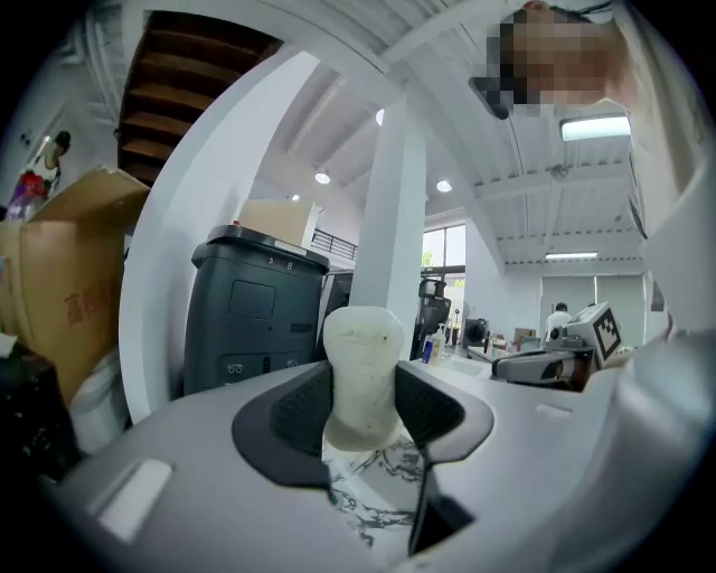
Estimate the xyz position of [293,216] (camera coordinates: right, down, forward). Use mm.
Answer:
(-706, -718, 1643)

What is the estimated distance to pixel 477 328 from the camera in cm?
395.1

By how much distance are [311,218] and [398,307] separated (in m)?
1.501

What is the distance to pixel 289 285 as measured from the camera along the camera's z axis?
62.6cm

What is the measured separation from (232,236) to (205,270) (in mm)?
152

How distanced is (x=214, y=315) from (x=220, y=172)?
2.548 ft

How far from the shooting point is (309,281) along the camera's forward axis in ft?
2.309

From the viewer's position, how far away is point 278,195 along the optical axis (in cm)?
474.9

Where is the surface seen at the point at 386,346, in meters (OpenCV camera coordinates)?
(0.015, 0.036, 0.093)

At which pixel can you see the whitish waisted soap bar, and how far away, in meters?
(360, 358), 0.091 meters

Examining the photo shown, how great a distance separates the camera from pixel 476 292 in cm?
451.8

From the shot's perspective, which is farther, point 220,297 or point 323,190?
point 323,190

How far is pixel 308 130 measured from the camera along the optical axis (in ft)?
11.645

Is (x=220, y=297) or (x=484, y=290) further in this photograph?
(x=484, y=290)

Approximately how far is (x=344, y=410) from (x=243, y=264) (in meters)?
0.578

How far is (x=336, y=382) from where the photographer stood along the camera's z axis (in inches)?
3.68

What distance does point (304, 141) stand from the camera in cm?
391.0

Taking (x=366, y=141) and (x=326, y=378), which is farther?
(x=366, y=141)
